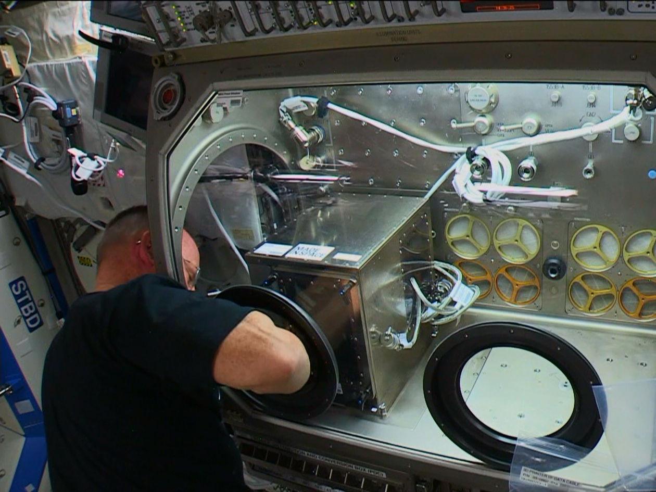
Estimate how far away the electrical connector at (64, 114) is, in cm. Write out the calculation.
Edge pixels: (65, 100), (65, 129)
Actual size ~ 14.6 cm
Size in pixels = 129 - 100 = 29 px
Focal length ~ 610 px
Distance from the camera = focal length * actual size / size in pixels = 610 * 14.6 / 29 = 307.1 cm
